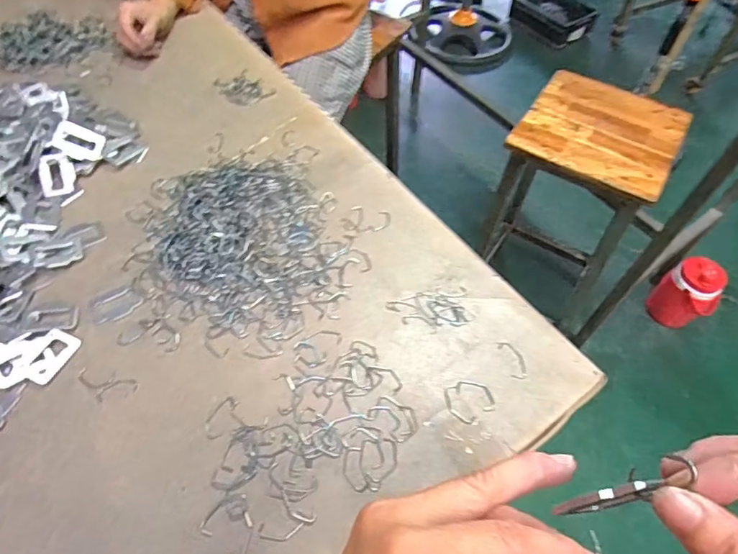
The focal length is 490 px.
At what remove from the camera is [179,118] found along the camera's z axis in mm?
733

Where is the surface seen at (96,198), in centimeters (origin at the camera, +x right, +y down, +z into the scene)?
(-35.4, -10.2, 64.0)

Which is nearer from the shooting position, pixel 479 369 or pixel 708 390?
pixel 479 369

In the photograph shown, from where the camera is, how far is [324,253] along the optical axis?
0.590m

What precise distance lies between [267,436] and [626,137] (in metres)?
0.932

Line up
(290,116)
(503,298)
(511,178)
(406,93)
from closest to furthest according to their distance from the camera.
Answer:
(503,298) < (290,116) < (511,178) < (406,93)

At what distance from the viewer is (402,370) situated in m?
0.504

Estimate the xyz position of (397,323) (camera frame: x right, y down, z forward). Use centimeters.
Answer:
(3.1, 5.0, 53.7)

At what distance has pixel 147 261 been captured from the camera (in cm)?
57.5

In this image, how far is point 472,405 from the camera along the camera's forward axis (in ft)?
1.594

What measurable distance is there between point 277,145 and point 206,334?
0.311m

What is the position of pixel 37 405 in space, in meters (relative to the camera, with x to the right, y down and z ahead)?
(-0.319, 0.124, 0.475)

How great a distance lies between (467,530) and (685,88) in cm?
254.4

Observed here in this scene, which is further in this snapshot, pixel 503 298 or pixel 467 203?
pixel 467 203

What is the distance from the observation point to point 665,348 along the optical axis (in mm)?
1452

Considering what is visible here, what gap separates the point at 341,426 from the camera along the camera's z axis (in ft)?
1.540

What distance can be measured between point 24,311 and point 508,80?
2.452 m

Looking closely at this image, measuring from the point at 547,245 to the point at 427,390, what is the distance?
3.643 feet

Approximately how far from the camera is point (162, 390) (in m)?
0.488

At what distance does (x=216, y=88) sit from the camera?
30.82 inches

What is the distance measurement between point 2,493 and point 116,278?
0.753 feet

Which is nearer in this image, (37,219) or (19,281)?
(19,281)

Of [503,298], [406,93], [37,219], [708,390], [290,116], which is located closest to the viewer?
[503,298]
